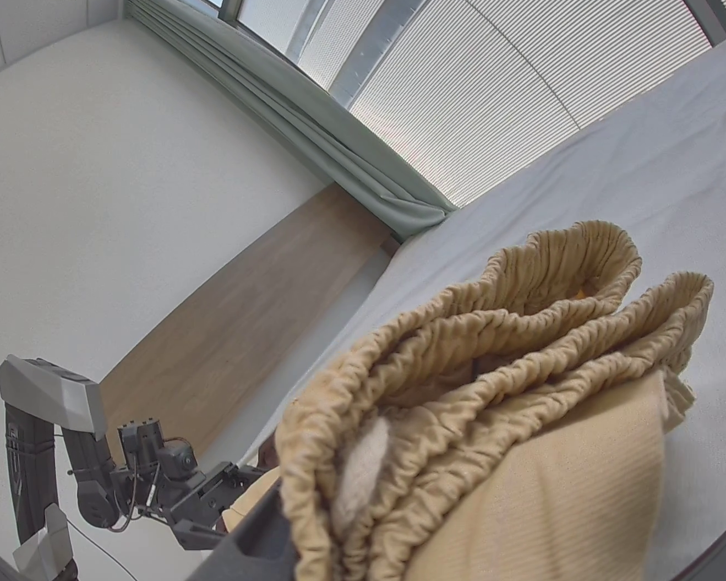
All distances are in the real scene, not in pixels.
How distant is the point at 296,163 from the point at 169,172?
2.024 feet

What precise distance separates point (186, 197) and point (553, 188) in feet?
4.164

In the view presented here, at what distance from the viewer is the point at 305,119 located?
3.838ft

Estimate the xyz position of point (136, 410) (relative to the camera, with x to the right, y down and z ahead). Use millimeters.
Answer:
(-691, 364, 678)

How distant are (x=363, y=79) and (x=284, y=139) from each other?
0.500 metres

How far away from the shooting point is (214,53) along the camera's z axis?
1.100 metres

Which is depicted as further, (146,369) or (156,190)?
(156,190)

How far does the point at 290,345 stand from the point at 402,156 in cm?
93.3

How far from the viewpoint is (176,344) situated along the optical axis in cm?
81.4

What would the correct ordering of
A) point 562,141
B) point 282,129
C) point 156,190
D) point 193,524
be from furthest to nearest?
point 282,129 → point 156,190 → point 562,141 → point 193,524

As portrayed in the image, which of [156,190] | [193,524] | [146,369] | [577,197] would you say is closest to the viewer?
[193,524]

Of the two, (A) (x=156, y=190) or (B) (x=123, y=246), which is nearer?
(B) (x=123, y=246)

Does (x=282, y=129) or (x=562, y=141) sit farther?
(x=282, y=129)

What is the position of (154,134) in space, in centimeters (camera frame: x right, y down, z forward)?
(-95.8, -73.8, 103.8)

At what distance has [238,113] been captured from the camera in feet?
4.297

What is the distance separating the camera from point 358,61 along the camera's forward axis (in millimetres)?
1036

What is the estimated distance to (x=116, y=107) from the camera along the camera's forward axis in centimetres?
97.3

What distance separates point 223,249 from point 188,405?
1.933 ft

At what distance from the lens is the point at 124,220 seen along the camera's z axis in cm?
87.0

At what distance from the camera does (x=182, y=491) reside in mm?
232

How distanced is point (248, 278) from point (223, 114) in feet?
3.148

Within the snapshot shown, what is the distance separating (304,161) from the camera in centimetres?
136.4

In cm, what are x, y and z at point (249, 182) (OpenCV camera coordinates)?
(-51.1, -49.4, 119.9)
